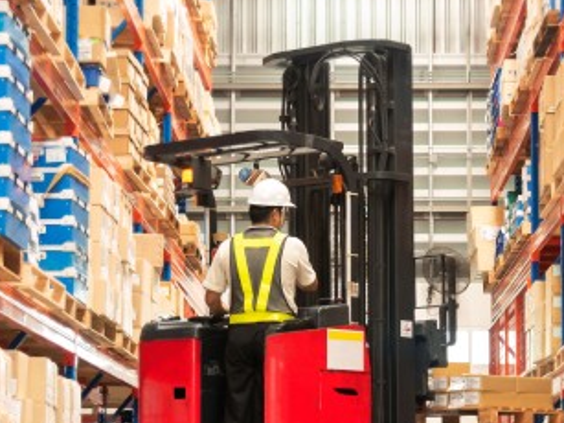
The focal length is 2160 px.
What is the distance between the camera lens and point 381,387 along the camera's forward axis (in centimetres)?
1072

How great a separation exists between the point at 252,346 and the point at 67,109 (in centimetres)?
218

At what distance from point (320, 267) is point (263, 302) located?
40.0 inches

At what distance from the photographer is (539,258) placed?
17.2m

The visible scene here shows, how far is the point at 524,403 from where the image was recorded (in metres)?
14.5

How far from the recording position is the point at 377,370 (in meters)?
10.7

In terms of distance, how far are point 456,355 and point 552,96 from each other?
1115 cm

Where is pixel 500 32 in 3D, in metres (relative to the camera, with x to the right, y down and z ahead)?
(2.00, -1.64, 19.72)

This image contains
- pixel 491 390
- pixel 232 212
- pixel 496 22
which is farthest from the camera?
pixel 232 212

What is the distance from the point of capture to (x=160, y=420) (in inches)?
413

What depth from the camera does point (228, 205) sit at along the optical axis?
24579 mm

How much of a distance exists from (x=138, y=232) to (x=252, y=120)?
25.5 feet

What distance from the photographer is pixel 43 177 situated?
11.3 meters

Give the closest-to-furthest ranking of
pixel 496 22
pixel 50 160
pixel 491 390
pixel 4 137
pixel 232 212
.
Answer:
1. pixel 4 137
2. pixel 50 160
3. pixel 491 390
4. pixel 496 22
5. pixel 232 212

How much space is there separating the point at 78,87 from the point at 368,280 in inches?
84.3

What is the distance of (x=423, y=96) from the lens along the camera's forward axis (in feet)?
81.7

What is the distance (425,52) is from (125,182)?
10.3 m

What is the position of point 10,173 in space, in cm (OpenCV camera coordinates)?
(-118, -16, 949)

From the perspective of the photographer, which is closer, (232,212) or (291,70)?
(291,70)

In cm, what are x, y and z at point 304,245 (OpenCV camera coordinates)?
(11, 17, 1057)

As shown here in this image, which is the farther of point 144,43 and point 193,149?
point 144,43

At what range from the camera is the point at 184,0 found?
62.7 feet

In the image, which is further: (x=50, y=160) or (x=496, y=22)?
(x=496, y=22)
